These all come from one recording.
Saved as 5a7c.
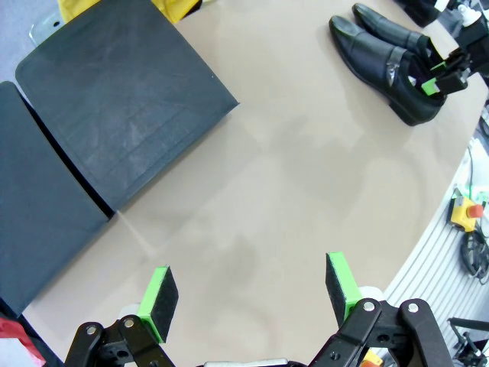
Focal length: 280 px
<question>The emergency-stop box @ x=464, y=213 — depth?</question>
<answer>579 millimetres.</answer>
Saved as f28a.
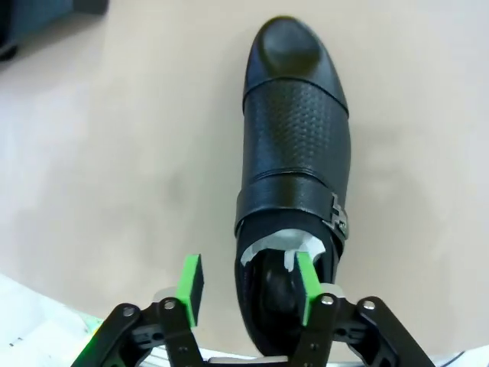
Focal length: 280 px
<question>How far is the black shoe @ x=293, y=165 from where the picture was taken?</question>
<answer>171 millimetres.</answer>
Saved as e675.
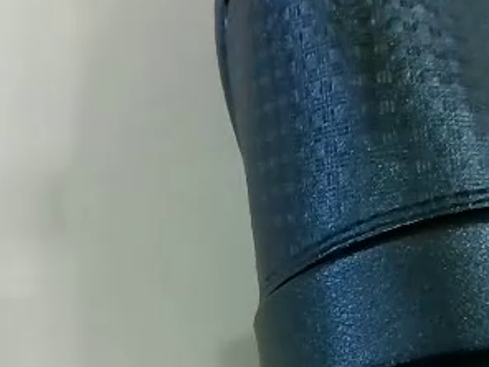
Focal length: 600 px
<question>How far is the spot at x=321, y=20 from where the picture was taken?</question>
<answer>106 millimetres.</answer>
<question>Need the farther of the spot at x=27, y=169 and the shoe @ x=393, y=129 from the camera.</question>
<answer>The spot at x=27, y=169.</answer>
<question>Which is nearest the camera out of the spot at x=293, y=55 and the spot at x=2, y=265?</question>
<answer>The spot at x=293, y=55.</answer>
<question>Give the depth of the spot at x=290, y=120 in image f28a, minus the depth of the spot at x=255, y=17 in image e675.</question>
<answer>66 millimetres.</answer>
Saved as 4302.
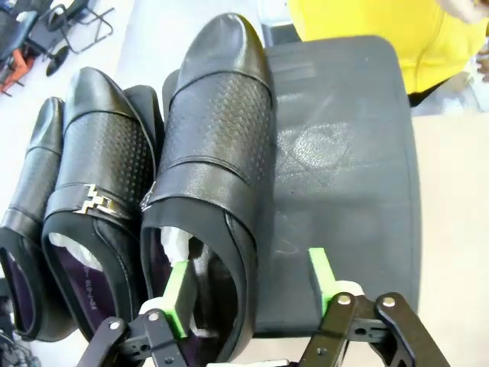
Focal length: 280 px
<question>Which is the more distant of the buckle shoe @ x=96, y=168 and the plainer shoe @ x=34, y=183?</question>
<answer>The plainer shoe.</answer>
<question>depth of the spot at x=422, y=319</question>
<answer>243 millimetres.</answer>
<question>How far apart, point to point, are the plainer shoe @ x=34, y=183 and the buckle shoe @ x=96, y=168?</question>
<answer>108 millimetres.</answer>
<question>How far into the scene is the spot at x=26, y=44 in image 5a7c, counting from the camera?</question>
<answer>821 millimetres.</answer>
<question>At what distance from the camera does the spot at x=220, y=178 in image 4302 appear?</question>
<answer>152 millimetres.</answer>
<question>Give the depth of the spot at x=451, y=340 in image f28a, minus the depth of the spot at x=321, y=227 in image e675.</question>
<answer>127 millimetres.</answer>
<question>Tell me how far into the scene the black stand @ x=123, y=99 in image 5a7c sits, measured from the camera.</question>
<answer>313 millimetres.</answer>
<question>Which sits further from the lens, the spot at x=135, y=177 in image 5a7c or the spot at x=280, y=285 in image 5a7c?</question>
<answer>The spot at x=280, y=285 in image 5a7c.</answer>
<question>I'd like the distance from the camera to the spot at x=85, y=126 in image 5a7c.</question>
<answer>298 millimetres.</answer>
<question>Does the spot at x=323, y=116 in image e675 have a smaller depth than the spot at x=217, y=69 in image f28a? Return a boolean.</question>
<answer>True</answer>
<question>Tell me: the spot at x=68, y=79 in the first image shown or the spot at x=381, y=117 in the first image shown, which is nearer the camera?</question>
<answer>The spot at x=68, y=79 in the first image shown.</answer>
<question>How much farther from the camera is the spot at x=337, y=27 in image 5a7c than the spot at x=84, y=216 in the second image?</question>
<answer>148 millimetres.</answer>
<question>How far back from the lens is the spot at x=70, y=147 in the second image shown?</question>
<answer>297 millimetres.</answer>
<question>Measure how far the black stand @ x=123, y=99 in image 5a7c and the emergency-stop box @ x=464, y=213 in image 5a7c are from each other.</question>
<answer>805 millimetres.</answer>
